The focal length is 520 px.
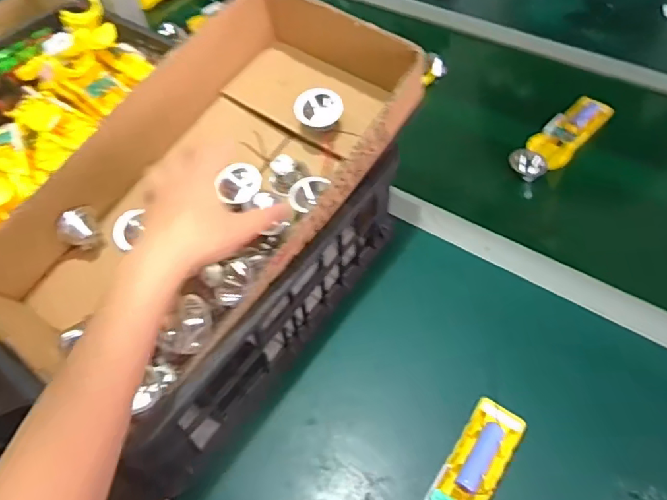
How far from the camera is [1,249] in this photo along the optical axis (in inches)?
18.33

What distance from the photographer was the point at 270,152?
1.841ft

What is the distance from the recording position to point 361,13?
1.183 meters

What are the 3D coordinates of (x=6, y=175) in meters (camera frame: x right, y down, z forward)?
(-0.373, -0.085, 0.589)

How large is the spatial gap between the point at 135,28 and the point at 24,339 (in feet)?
1.655

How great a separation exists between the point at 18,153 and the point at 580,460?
695 millimetres

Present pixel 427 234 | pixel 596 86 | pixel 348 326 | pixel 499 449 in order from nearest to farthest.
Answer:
pixel 499 449, pixel 348 326, pixel 427 234, pixel 596 86

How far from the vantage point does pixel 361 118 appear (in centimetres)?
54.3

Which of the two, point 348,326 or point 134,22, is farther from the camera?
point 134,22

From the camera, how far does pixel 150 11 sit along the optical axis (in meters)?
0.994

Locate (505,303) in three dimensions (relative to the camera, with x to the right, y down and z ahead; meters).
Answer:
(0.186, 0.057, 0.576)

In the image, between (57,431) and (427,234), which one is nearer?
(57,431)

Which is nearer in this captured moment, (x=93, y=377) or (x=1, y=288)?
(x=93, y=377)

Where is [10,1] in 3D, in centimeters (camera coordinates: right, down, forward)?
(-56.8, -43.7, 89.0)

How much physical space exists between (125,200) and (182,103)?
11.7cm

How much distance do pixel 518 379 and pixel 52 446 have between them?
0.411 metres

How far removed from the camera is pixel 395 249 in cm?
63.2

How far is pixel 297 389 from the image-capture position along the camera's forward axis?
21.11 inches

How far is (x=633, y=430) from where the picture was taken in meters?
0.492

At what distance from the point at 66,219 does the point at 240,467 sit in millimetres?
285

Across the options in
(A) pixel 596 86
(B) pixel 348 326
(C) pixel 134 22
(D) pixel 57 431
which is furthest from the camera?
(A) pixel 596 86

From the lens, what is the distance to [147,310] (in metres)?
0.344

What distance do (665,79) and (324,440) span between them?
2.383ft
